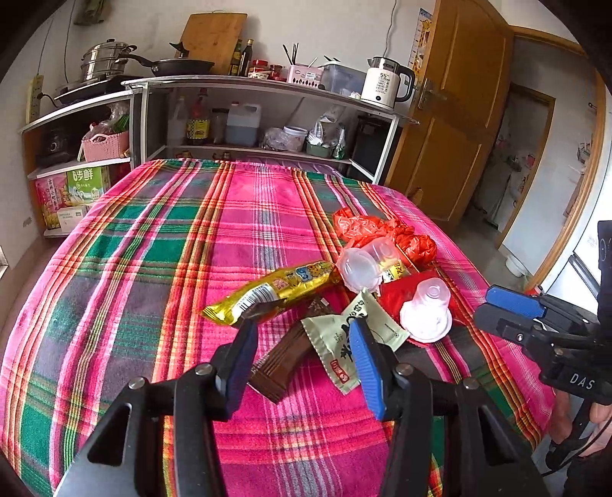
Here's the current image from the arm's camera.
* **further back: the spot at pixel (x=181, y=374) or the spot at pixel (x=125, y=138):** The spot at pixel (x=125, y=138)
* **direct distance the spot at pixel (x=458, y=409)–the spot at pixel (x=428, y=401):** 0.014 m
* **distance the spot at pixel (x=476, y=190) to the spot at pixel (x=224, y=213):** 3.240 m
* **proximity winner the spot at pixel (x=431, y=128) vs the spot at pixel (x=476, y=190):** The spot at pixel (x=431, y=128)
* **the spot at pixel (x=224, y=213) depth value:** 0.274 m
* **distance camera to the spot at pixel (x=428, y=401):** 0.056 m
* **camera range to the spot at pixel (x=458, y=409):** 0.054 m
